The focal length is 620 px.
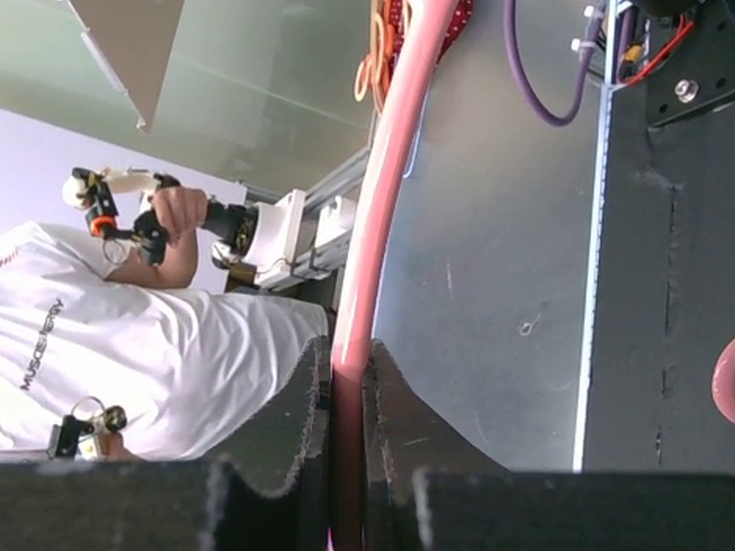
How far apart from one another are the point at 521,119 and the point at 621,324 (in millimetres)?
242

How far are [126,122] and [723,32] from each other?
6.175 ft

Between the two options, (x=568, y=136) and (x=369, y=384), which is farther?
(x=568, y=136)

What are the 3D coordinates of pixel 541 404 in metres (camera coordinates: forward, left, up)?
(0.452, -0.128, -0.095)

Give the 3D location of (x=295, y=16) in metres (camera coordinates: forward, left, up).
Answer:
(1.515, 0.180, 0.646)

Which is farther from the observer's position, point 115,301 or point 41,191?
point 41,191

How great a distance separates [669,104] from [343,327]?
0.372 m

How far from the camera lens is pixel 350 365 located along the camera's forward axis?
0.375ft

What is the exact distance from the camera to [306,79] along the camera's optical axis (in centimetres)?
169.0

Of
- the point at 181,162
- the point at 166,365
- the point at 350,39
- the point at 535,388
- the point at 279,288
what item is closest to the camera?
the point at 535,388

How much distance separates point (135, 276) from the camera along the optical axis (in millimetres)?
1051

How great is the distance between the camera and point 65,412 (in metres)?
0.952

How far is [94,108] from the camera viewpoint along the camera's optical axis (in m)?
1.892

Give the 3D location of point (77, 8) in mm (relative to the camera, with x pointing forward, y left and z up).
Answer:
(593, 287, 264)

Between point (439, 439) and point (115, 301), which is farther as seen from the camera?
point (115, 301)

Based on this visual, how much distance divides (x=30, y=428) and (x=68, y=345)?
0.143 metres

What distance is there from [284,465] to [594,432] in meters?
0.372

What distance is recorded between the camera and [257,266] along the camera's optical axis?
109.6cm

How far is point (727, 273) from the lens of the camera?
0.345 m

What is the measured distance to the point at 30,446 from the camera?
958 mm

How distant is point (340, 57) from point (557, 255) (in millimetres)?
1282

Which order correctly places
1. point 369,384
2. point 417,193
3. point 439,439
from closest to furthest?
point 439,439, point 369,384, point 417,193

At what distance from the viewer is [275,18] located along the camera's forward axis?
1522 mm
